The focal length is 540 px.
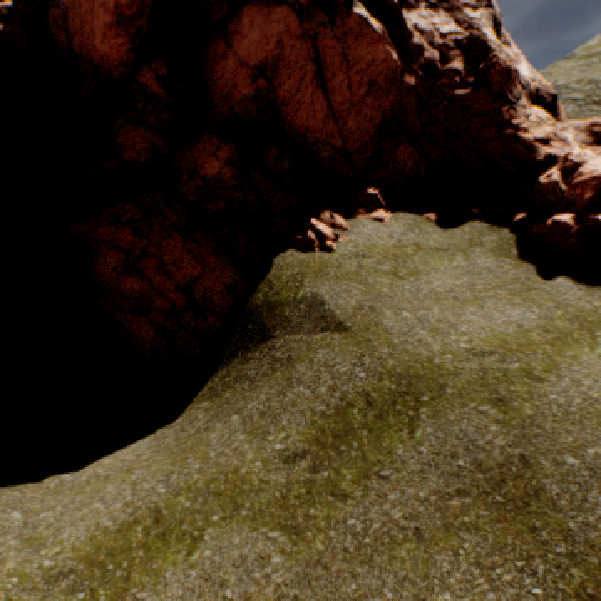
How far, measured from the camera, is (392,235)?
1069cm

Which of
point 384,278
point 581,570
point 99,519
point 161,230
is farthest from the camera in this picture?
point 161,230

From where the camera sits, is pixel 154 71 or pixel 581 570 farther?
pixel 154 71

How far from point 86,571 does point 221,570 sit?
5.17 feet

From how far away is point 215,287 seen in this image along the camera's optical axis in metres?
9.51

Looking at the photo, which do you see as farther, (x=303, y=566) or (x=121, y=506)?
(x=121, y=506)

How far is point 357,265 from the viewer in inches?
377

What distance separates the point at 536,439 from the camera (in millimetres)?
6049

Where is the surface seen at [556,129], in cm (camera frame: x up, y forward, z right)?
(349, 1185, 541)

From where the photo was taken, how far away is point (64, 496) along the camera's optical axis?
689 centimetres

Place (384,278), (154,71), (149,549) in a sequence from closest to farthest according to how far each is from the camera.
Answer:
(149,549) → (384,278) → (154,71)

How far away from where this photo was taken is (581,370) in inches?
274

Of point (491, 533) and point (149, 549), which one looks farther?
point (149, 549)

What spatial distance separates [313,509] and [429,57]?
10.2m

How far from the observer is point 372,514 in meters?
5.77

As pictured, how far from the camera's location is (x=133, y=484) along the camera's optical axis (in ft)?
22.2

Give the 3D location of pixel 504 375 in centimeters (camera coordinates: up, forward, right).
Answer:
(-102, 695, 270)

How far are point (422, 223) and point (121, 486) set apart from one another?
772 centimetres

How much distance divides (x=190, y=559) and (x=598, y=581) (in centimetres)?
423

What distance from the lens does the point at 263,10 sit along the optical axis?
414 inches

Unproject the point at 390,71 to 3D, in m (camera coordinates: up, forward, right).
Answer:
(4.55, 11.74, 1.86)

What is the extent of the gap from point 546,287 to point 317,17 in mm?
6511

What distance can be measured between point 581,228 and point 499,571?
6588 mm
